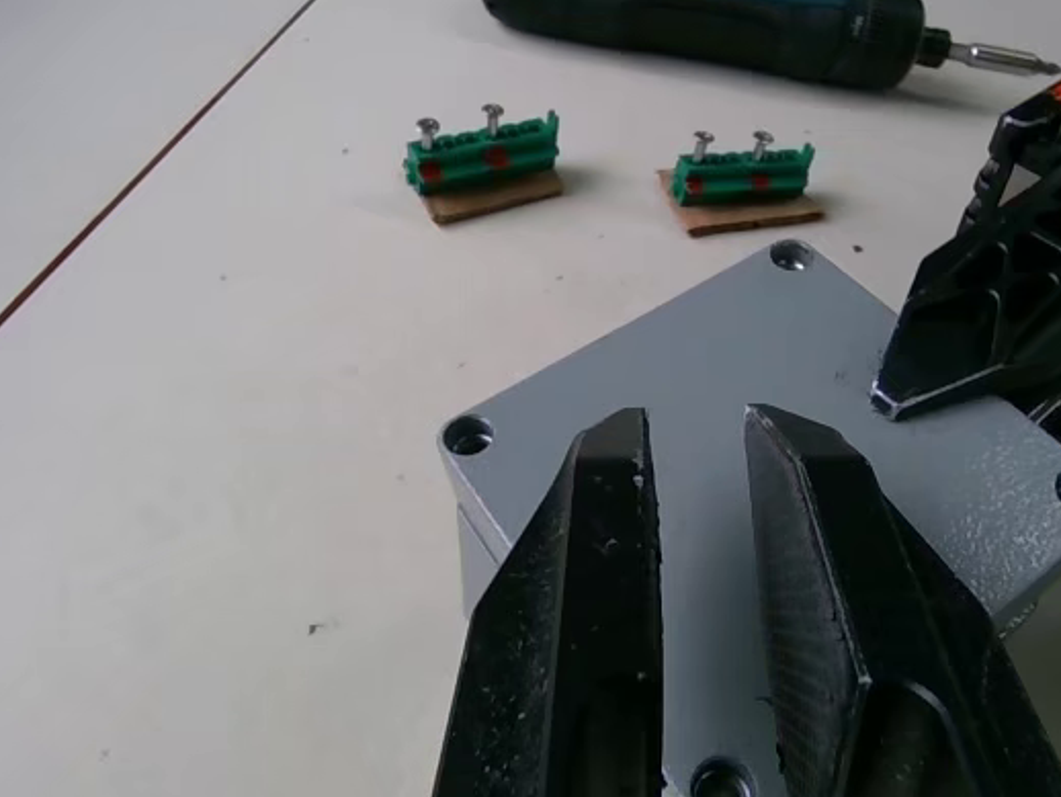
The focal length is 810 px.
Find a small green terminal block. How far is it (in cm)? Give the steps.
Position in the image: (494, 154)
Opposite edges: (407, 161), (557, 130)
Apparent span = √((557 − 407)² + (161 − 130)²) = 153 px
Physical span ≈ 4.6 cm
Distance from the camera = focal length × physical span ÷ apparent span = 810 × 4.6 ÷ 153 = 24.4 cm
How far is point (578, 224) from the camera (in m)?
0.25
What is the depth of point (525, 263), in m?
0.23
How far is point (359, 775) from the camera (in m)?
0.14
